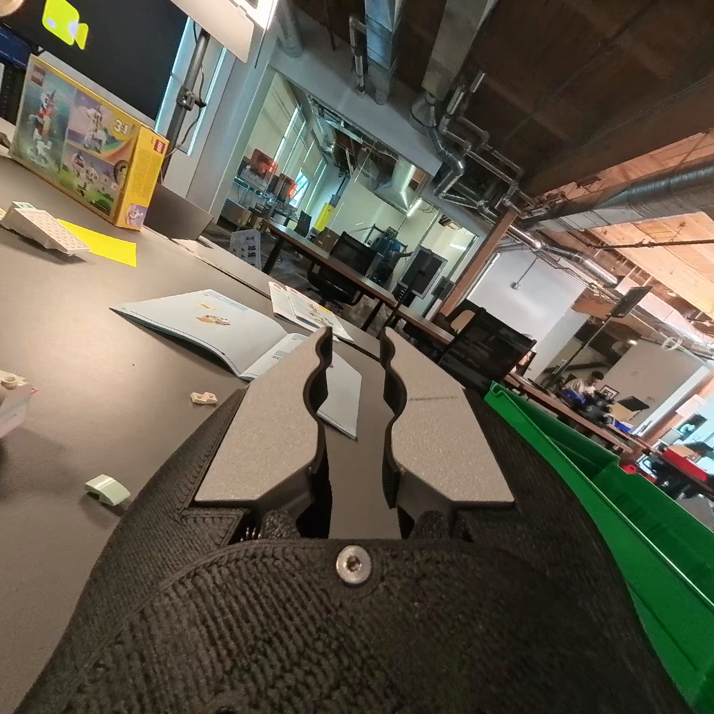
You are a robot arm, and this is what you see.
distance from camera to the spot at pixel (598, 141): 313 centimeters
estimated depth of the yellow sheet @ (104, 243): 37 centimeters
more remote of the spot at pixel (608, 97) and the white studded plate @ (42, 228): The spot at pixel (608, 97)
